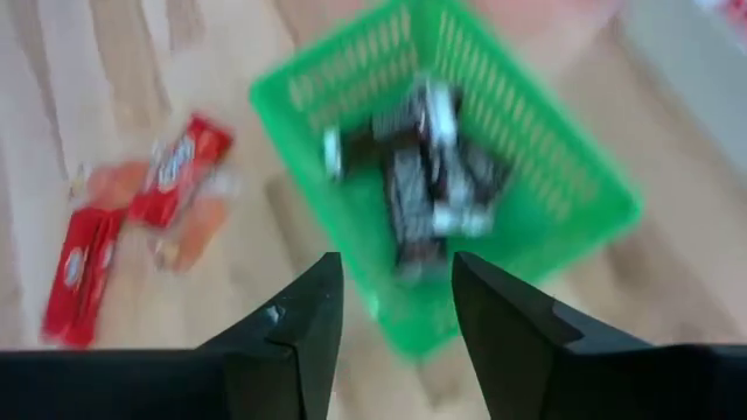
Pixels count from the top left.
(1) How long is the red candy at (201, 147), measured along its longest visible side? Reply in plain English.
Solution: Maybe 74 millimetres.
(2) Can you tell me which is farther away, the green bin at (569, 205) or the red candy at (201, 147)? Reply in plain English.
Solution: Farther: the red candy
